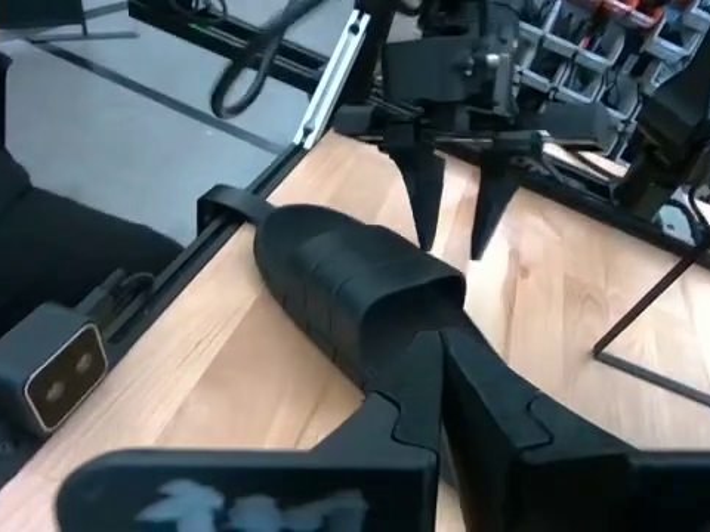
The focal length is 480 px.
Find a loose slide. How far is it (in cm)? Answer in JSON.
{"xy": [352, 274], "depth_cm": 28.4}
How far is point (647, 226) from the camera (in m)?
0.53
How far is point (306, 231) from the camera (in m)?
0.32
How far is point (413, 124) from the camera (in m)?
0.32
